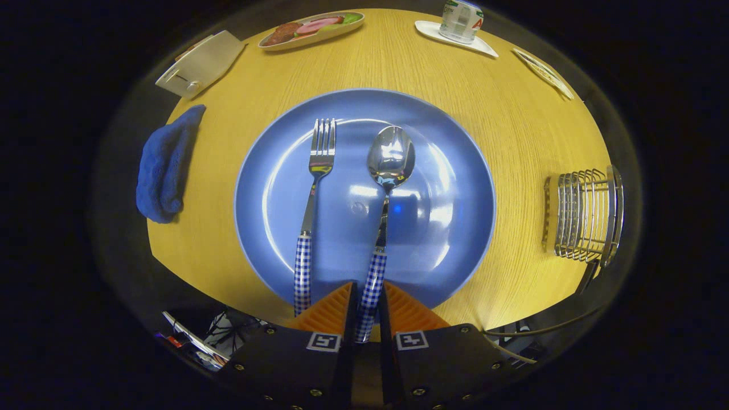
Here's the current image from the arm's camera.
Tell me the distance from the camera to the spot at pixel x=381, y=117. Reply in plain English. Approximately 138 mm.
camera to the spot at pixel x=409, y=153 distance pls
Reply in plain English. The camera is 133 mm from the spot at pixel x=409, y=153.
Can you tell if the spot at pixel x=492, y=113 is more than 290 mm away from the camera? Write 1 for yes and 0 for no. 0
